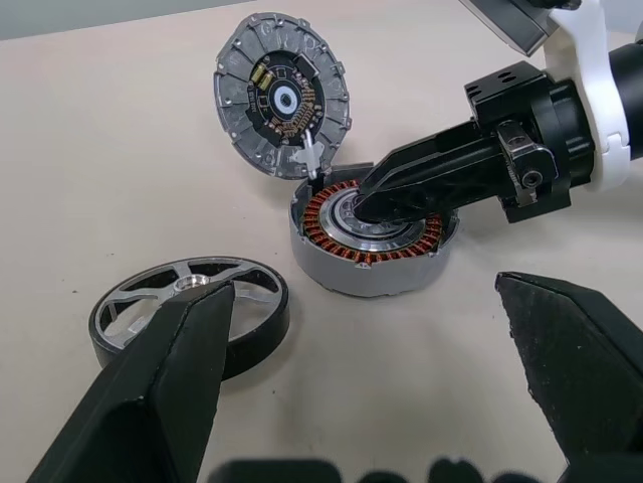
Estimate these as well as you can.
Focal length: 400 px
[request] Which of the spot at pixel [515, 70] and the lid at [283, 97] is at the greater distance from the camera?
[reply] That's the lid at [283, 97].
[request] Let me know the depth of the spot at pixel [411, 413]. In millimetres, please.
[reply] Depth: 153mm.
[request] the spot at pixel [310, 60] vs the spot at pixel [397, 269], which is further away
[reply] The spot at pixel [310, 60] is farther.
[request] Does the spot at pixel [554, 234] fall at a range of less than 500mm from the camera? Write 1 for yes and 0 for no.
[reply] 1
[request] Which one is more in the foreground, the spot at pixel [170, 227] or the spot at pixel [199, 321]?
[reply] It's the spot at pixel [199, 321].
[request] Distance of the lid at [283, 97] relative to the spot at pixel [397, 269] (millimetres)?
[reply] Best guess: 114mm.
